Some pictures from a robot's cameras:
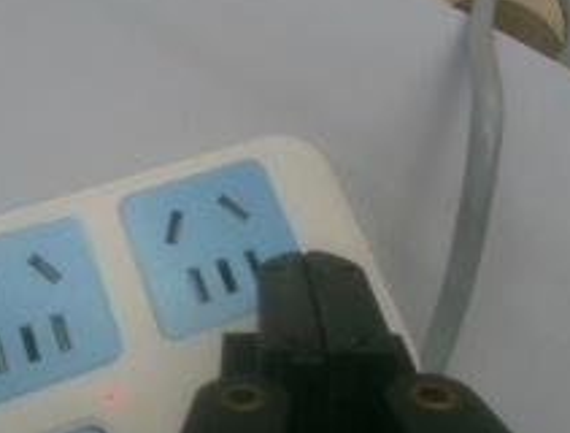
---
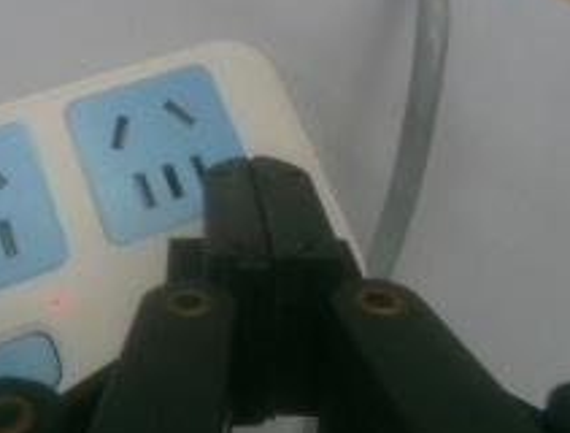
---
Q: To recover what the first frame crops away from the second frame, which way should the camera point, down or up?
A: down
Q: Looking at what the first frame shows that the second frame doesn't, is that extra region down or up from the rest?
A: up
